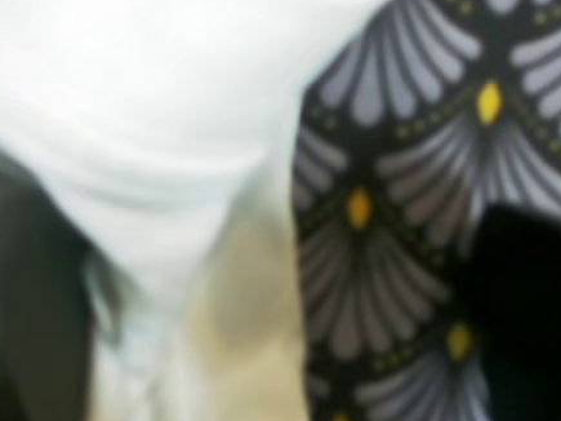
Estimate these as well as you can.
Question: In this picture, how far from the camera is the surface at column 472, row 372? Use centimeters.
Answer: 11.9

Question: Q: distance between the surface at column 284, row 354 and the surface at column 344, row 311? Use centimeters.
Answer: 2.4

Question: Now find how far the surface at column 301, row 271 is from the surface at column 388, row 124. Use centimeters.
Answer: 2.8

